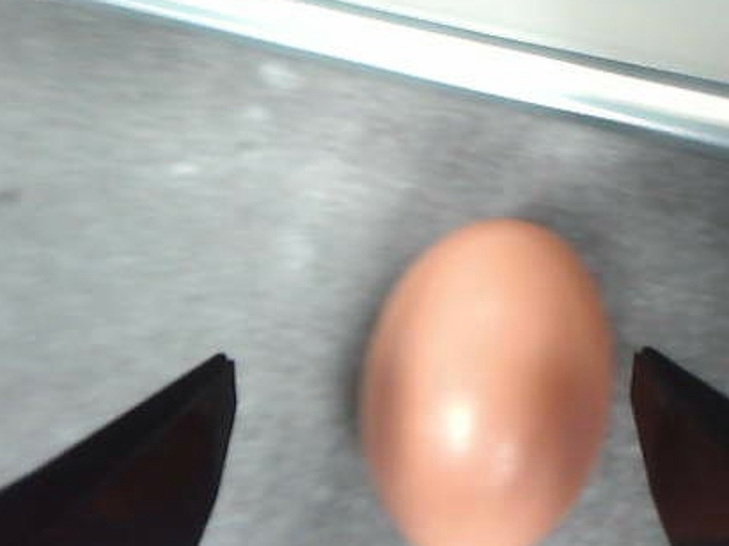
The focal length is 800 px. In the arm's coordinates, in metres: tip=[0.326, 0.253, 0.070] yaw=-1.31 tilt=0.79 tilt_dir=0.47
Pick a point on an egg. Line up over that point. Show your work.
Egg: at (486, 383)
Spot straight below the gripper: (448, 386)
Gap right in the picture ≈ 0.006 m
Gap up in the picture ≈ 0.000 m
Picture right, in the arm's axes = (cos(yaw), sin(yaw)) = (cos(-1.31), sin(-1.31)) = (0.258, -0.966)
Picture up, in the arm's axes = (-sin(yaw), cos(yaw)) = (0.966, 0.258)
Move = gap right × picture right + gap up × picture up = 0.006 × (0.258, -0.966) + 0.000 × (0.966, 0.258) = (0.002, -0.006) m
Goal = tip + move = (0.326, 0.253) + (0.002, -0.006) = (0.328, 0.247) m
Distance to move = √(0.002² + (-0.006)²) = 0.006 m
Already lined up (within 0.02 m)? 0.006 < 0.02, so yes
